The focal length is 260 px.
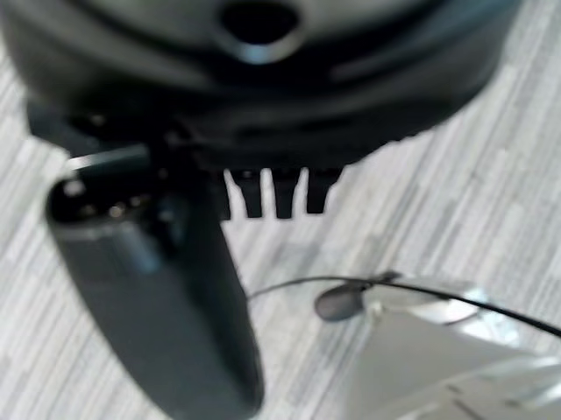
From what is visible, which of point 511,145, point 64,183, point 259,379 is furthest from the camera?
point 511,145

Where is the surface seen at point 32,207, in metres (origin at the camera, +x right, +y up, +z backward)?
(-0.644, 0.029, -0.688)

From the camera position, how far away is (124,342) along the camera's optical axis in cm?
7.1

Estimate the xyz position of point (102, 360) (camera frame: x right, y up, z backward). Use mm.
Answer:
(-413, -333, -619)

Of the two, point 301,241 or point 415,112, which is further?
point 301,241

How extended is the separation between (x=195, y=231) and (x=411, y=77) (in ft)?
0.204

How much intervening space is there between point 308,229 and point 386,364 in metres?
0.366

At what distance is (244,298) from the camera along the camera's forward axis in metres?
0.100

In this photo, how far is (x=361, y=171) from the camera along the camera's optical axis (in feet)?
1.811

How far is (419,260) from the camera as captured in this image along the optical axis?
1.698ft

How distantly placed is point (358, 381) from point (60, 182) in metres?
0.240

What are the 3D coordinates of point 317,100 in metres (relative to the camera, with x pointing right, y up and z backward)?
(0.008, 0.026, -0.057)

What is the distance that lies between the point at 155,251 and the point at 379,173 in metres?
0.553

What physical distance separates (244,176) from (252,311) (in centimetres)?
54.2

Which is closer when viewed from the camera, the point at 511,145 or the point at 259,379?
the point at 259,379

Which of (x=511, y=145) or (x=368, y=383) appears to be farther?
(x=511, y=145)

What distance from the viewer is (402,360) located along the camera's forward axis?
19.6 centimetres

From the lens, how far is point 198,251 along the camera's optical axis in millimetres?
85

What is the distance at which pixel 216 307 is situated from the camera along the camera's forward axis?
7.0 cm

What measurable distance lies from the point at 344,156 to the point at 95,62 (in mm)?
57

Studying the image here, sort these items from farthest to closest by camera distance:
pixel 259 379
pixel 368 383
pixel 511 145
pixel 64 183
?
pixel 511 145, pixel 368 383, pixel 259 379, pixel 64 183

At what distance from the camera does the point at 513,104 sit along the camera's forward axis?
51.2cm

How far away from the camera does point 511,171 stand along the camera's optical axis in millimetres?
505
